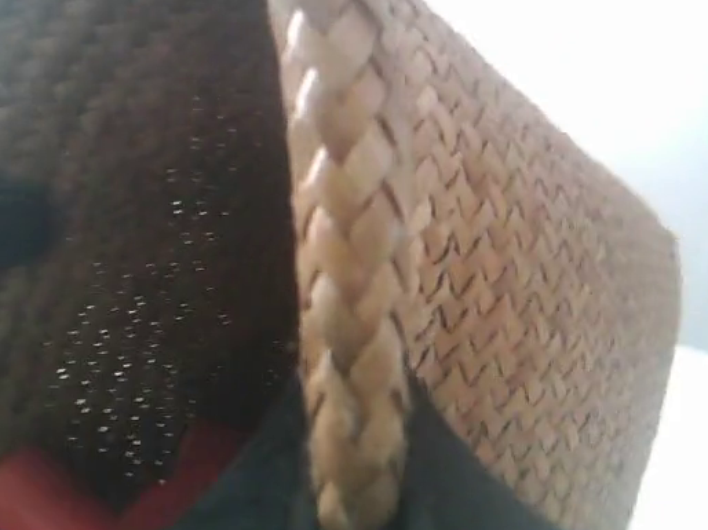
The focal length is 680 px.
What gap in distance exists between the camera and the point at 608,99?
2.398 feet

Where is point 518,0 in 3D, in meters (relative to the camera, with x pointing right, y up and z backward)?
(0.186, 0.299, -0.758)

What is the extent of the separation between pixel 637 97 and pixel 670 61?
0.154 ft

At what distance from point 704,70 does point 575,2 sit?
150 millimetres

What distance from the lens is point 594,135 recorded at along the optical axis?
760 mm

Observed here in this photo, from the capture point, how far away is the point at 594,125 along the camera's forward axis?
0.75 m

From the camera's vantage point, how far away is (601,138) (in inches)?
29.59

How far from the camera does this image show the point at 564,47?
74.2cm

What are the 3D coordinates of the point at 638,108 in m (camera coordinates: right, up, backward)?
(0.300, 0.166, -0.715)

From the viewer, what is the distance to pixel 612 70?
0.72 m

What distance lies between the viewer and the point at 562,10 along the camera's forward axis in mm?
730

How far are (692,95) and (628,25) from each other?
96mm

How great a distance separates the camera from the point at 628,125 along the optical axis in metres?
0.73

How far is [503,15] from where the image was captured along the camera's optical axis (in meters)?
0.78

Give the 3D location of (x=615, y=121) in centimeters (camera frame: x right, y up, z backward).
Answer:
(28.3, 15.6, -73.5)
